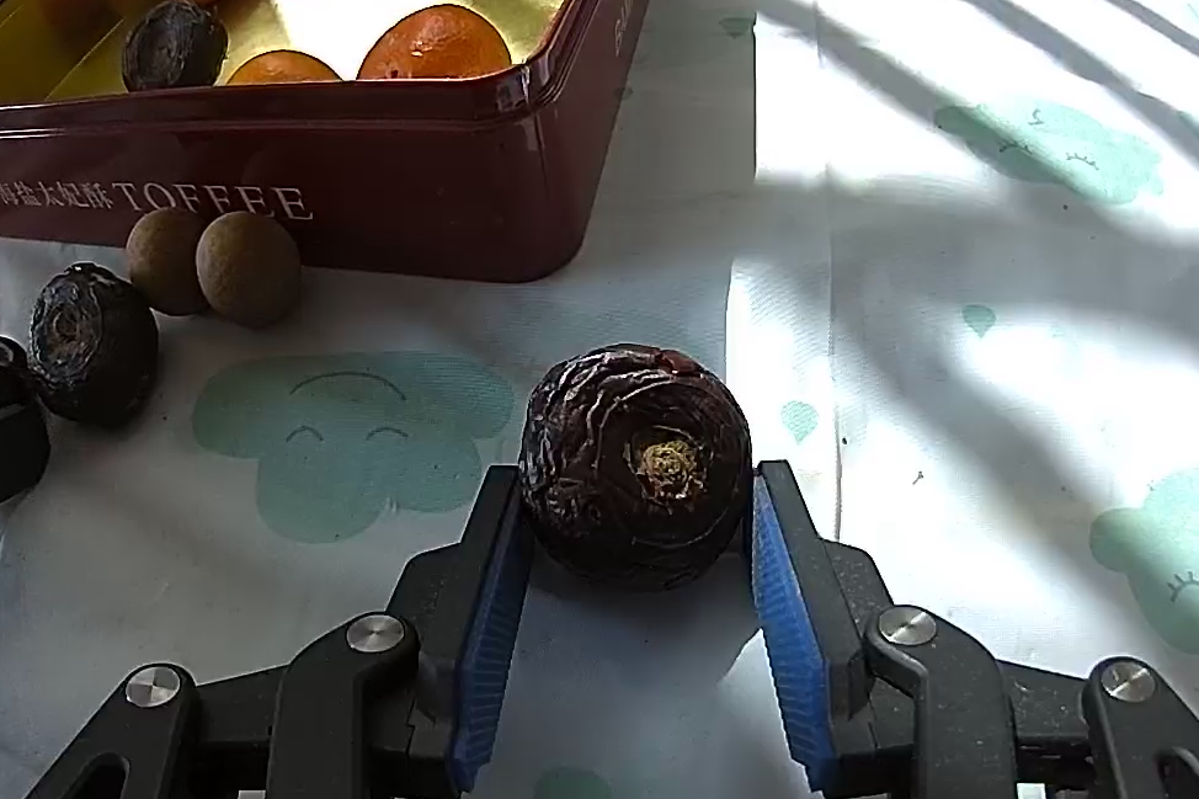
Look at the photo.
What's the grasp width for the larger wrinkled dark fruit @ 637,445, in inches?
1.4in.
Give me the depth of the smooth dark fruit @ 164,239. Measure in inches.
5.8in.
